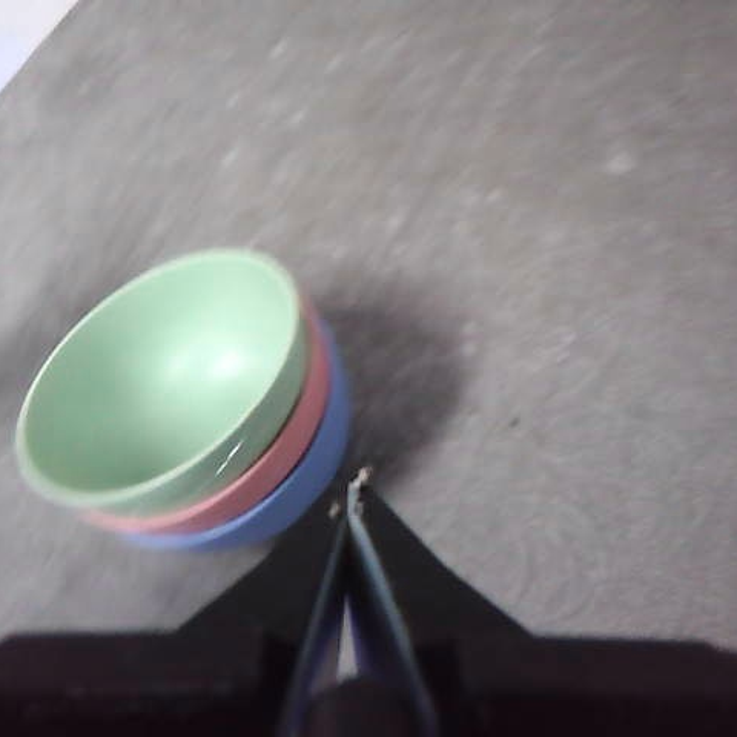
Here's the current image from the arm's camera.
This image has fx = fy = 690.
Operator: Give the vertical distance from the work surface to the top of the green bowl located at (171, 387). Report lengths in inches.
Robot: 4.6
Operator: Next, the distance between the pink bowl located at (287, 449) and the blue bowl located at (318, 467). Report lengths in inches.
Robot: 1.1
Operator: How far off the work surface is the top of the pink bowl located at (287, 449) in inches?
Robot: 3.7
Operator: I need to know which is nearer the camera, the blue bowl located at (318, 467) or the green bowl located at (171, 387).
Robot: blue bowl
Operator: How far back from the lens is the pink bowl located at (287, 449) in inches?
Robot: 11.9
